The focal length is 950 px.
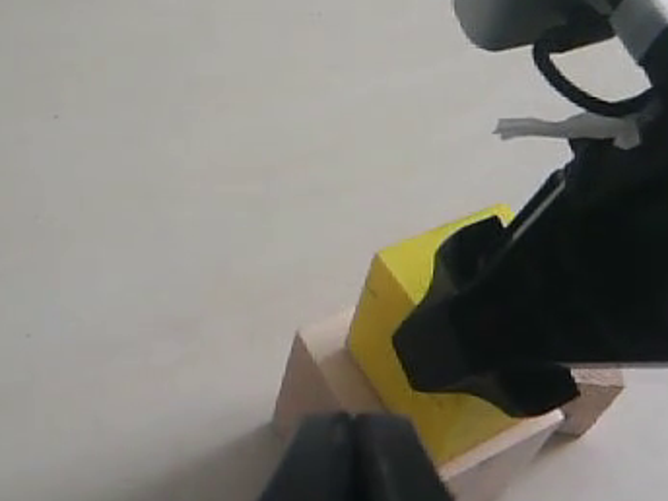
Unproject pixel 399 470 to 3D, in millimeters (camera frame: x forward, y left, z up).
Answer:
(99, -7, -23)

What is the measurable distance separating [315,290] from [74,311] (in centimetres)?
11.9

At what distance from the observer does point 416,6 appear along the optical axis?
64.3 cm

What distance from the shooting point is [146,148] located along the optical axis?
20.82 inches

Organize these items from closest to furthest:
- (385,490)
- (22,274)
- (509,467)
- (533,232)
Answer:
(385,490) → (533,232) → (509,467) → (22,274)

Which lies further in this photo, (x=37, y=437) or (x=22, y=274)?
(x=22, y=274)

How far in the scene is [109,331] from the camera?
458 mm

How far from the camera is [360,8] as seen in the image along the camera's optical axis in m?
0.632

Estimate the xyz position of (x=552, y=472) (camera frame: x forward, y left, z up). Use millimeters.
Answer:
(453, -103, -105)

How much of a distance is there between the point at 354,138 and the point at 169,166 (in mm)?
110

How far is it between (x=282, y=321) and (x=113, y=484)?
0.113 metres

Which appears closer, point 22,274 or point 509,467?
point 509,467

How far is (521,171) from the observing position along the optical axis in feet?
1.859

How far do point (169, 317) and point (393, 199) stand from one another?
14.7 cm

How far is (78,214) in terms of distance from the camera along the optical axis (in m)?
0.495

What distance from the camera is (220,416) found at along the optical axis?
0.441 meters

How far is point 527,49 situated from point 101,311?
0.338m

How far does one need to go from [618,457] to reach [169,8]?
37.4 cm

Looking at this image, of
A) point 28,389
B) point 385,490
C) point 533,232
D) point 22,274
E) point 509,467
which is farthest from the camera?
point 22,274

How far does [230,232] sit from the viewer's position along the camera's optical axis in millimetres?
505

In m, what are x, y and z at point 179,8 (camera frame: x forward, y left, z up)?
(0.602, 0.097, 0.152)

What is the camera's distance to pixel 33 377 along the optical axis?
0.438 metres

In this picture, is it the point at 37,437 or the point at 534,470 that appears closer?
the point at 37,437
